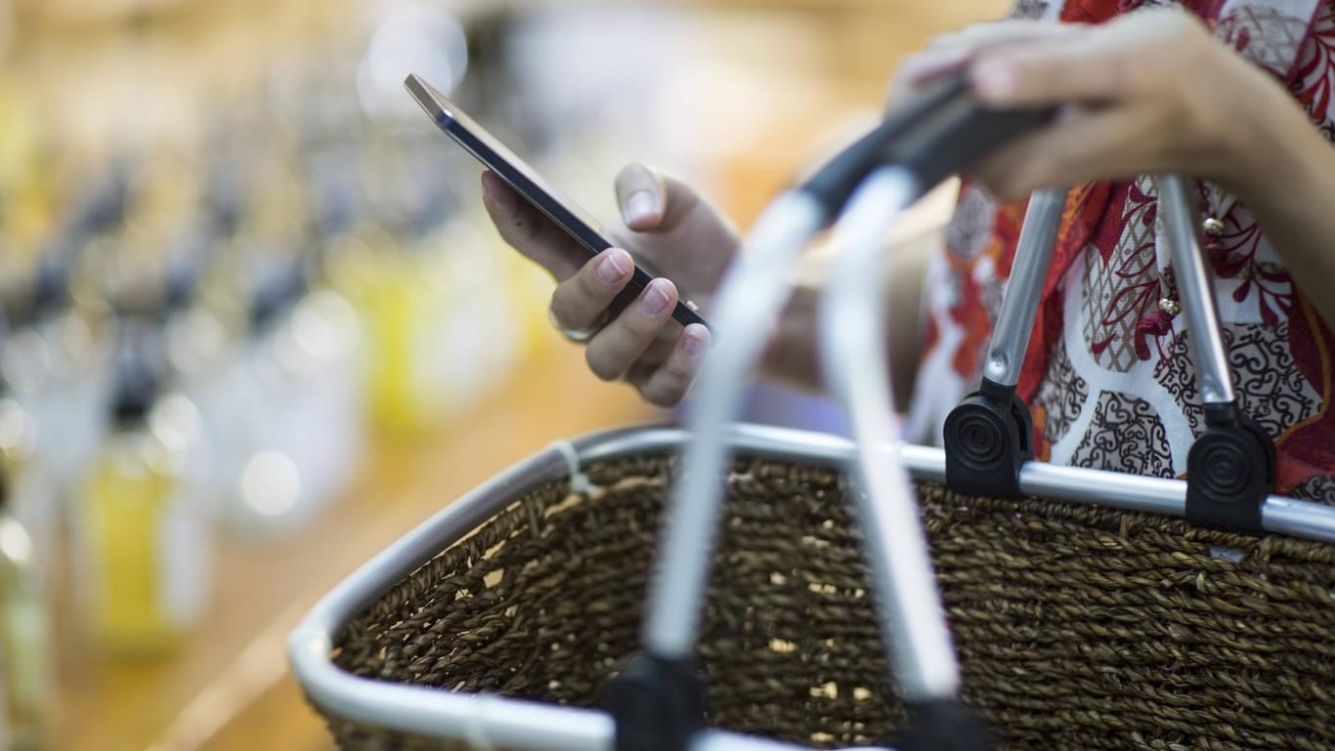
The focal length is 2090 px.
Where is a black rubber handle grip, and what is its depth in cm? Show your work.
Location: (924, 141)
Endpoints: (798, 188), (1053, 108)
Size in the image = sqrt((1053 - 798)^2 + (188 - 108)^2) = 267 px
Real size: about 8.4 cm
Distance from the camera = focal length * real size / size in the image = 2090 * 8.4 / 267 = 65.8 cm
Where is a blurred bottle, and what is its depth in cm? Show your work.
Location: (141, 520)
Endpoints: (138, 321), (143, 655)
Size in the image = sqrt((143 - 138)^2 + (655 - 321)^2) = 334 px
Real size: about 20.7 cm
Distance from the camera = focal length * real size / size in the image = 2090 * 20.7 / 334 = 129.5 cm
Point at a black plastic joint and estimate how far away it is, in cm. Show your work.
Location: (1229, 471)
Endpoints: (1227, 528), (1233, 403)
Size in the image = sqrt((1233 - 1227)^2 + (528 - 403)^2) = 125 px
Real size: about 4.9 cm
Distance from the camera = focal length * real size / size in the image = 2090 * 4.9 / 125 = 81.9 cm
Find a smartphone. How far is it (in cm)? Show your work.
Location: (526, 182)
Endpoints: (406, 80), (703, 323)
Size in the image = sqrt((703 - 406)^2 + (323 - 80)^2) = 384 px
Real size: about 15.0 cm
Distance from the camera = focal length * real size / size in the image = 2090 * 15.0 / 384 = 81.6 cm
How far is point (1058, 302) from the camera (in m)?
0.94
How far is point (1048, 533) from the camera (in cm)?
88.4
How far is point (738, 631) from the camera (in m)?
0.97
